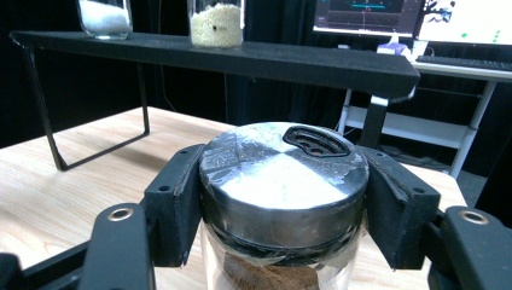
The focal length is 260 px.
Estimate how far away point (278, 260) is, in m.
0.069
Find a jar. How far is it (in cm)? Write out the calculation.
Pixel: (215, 15)
Edges: (190, 23), (243, 23)
Apparent span = 243 − 190 = 53 px
Real span ≈ 5.3 cm
Depth = focal length × real span ÷ apparent span = 260 × 5.3 ÷ 53 = 26.0 cm
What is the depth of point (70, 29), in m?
1.144
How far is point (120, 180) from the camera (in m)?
0.426
